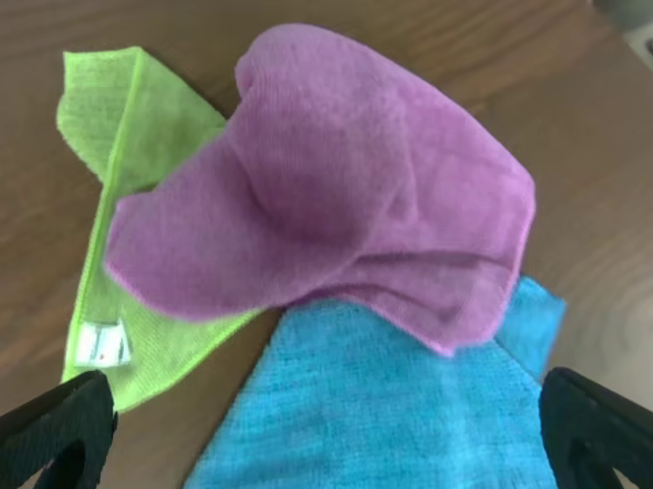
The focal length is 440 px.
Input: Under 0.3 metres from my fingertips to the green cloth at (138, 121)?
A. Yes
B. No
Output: A. Yes
